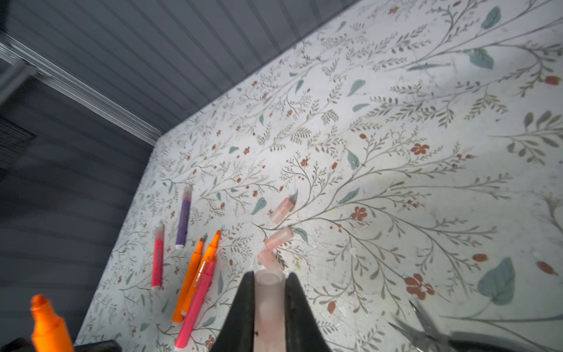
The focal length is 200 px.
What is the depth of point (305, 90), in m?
0.369
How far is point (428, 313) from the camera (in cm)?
15.6
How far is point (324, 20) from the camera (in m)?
0.436
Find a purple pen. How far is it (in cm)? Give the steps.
Pixel: (182, 220)
Edge pixels: (179, 247), (189, 186)
Apparent size = √((189 − 179)² + (247 − 186)²) = 62 px
Physical size ≈ 13.3 cm
Depth = focal length × physical size ÷ apparent size = 200 × 13.3 ÷ 62 = 42.9 cm
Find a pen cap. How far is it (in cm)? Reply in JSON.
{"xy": [269, 304], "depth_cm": 8.2}
